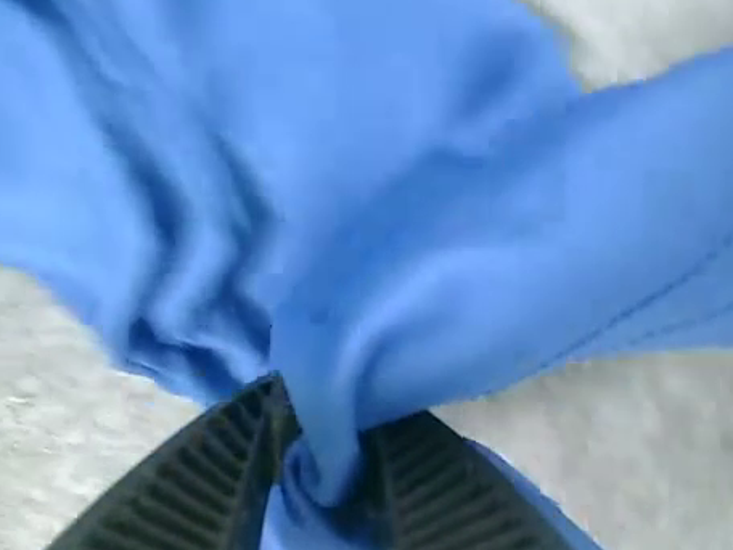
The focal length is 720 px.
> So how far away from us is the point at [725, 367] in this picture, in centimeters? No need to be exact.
22
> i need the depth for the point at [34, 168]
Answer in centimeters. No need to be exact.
18
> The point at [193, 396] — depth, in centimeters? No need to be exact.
20
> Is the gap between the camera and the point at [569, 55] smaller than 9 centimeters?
no
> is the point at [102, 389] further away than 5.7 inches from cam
yes
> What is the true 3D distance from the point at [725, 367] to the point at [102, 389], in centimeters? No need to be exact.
19
